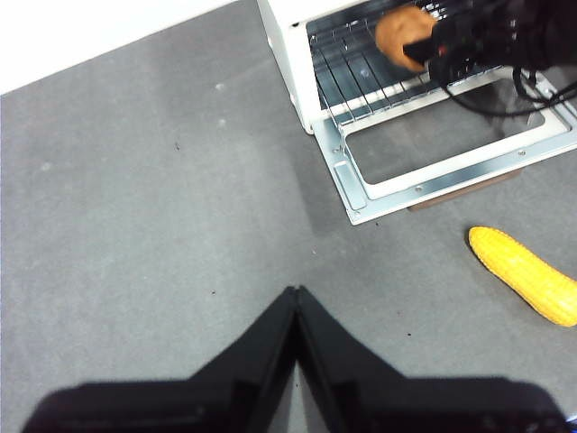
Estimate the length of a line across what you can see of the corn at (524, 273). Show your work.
Physical size ≈ 3.9 cm
Edge pixels: (515, 288), (537, 256)
Apparent size = √((537 - 515)² + (288 - 256)²) = 39 px
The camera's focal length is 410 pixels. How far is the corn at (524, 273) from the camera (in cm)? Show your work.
Distance = focal length · physical size / apparent size = 410 · 3.9 / 39 = 41.0 cm
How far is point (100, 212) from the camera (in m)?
0.587
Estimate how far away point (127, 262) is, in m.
0.543
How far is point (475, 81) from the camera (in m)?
0.522
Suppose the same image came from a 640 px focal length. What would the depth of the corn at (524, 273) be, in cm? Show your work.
Distance = focal length · physical size / apparent size = 640 · 3.9 / 39 = 64.0 cm
